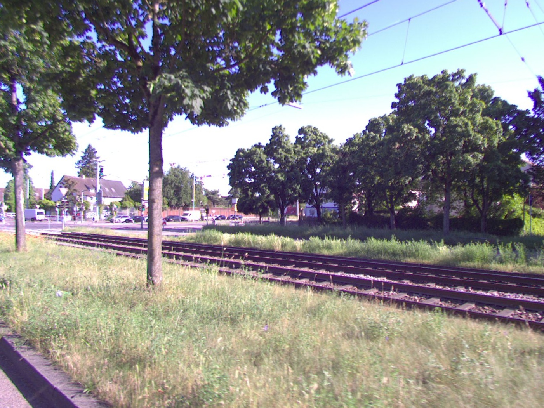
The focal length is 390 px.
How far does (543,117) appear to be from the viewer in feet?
111

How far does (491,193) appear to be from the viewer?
3401cm

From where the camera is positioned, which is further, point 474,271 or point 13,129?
point 13,129

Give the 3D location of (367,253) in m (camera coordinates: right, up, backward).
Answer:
(3.47, -1.74, -13.76)

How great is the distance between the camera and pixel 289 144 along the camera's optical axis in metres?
45.1

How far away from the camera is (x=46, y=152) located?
14.4 m

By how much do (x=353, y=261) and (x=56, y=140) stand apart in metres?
11.2

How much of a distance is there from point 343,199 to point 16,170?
27.0 metres

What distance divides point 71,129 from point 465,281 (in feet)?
41.6

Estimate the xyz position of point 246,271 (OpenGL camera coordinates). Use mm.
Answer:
(-744, -1949, -11587)

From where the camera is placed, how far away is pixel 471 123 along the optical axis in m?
25.7

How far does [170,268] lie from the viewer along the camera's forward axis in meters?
10.1

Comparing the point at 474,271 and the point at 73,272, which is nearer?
the point at 73,272

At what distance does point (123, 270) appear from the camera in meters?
9.77

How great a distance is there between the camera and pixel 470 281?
850 centimetres

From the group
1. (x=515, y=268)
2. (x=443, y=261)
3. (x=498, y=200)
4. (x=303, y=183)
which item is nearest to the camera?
(x=515, y=268)

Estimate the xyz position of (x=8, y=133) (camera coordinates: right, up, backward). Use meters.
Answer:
(-9.02, 2.34, -13.81)

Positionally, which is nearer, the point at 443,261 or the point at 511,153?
the point at 443,261

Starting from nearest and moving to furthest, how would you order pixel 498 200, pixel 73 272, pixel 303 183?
1. pixel 73 272
2. pixel 498 200
3. pixel 303 183

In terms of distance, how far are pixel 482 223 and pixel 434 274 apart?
106 ft

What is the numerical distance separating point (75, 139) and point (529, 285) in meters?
15.7

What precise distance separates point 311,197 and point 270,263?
35.1m

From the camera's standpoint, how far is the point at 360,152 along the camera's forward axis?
46.3m
